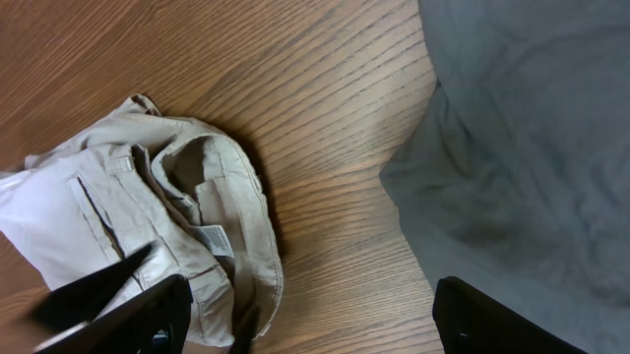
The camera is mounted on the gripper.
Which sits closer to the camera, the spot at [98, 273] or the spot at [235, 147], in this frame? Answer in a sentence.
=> The spot at [98, 273] and the spot at [235, 147] differ in depth, and the closer of them is the spot at [98, 273].
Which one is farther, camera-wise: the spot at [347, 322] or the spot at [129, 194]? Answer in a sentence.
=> Depth comparison of the spot at [347, 322] and the spot at [129, 194]: the farther is the spot at [347, 322].
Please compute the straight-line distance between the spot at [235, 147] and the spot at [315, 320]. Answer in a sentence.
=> distance from the spot at [235, 147] to the spot at [315, 320] is roughly 20.1 cm
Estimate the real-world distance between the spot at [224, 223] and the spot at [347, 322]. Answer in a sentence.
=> The distance separating the spot at [224, 223] and the spot at [347, 322] is roughly 16.2 cm.
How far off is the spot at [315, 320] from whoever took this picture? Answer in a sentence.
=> The spot at [315, 320] has a depth from the camera of 34.1 cm.
